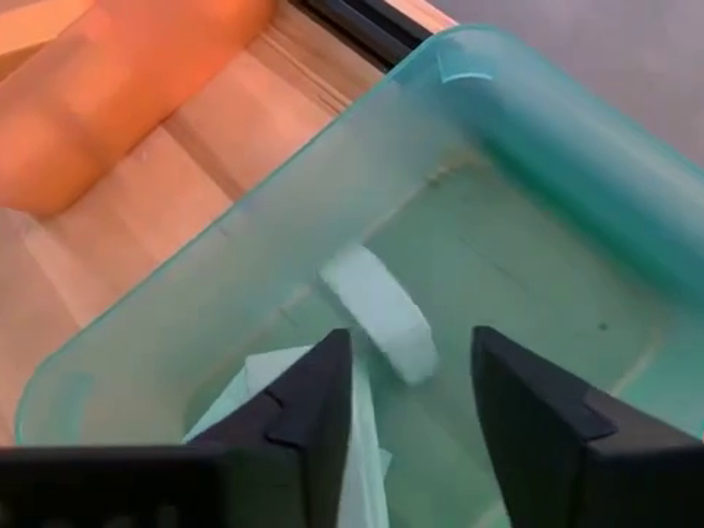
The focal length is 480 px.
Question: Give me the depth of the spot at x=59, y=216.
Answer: 246 millimetres

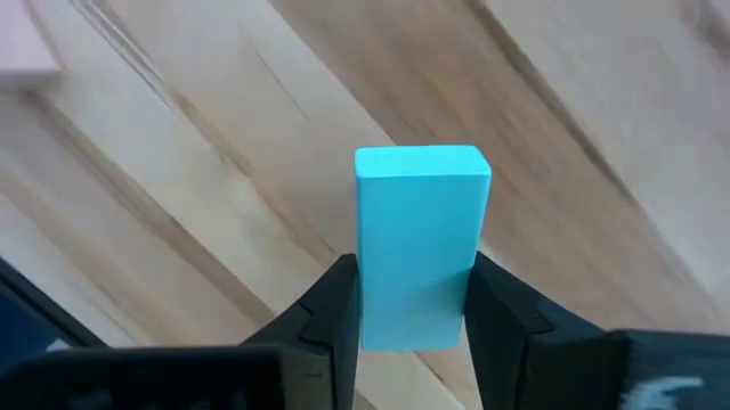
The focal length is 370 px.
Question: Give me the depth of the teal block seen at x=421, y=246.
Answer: 88 millimetres

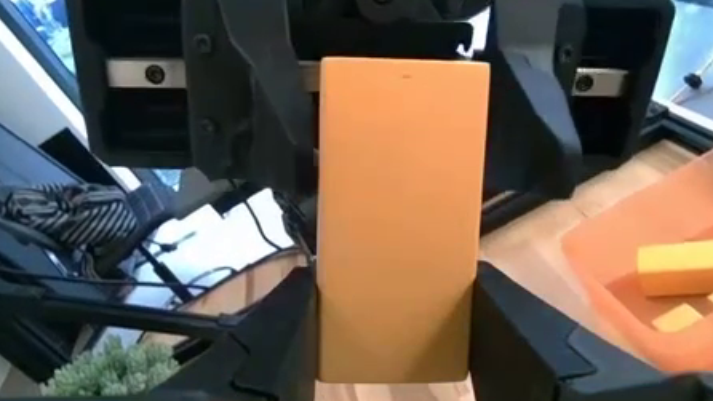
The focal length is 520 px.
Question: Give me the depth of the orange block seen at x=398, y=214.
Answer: 93 millimetres

